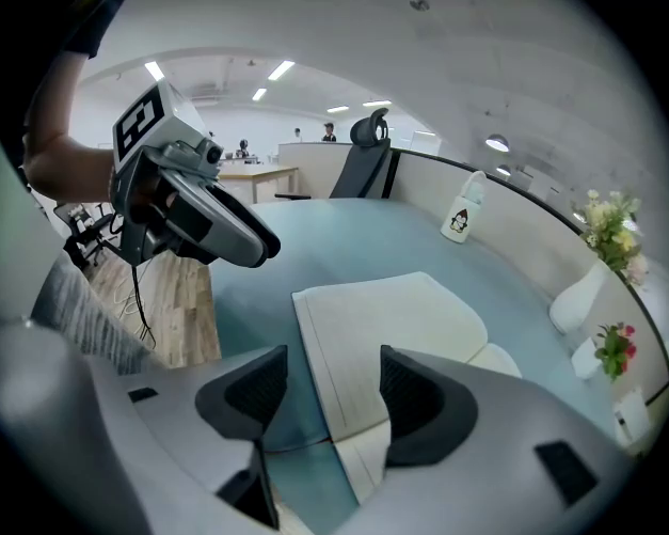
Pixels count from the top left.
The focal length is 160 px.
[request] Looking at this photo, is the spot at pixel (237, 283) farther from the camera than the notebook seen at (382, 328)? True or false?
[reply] True
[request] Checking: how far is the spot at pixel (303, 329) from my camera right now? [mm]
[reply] 148 millimeters
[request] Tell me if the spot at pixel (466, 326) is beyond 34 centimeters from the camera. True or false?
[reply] False
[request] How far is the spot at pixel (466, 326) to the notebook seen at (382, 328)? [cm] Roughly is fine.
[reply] 12 centimeters
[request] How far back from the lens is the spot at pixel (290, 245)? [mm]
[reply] 270 millimeters
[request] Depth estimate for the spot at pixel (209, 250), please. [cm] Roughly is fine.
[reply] 10 centimeters
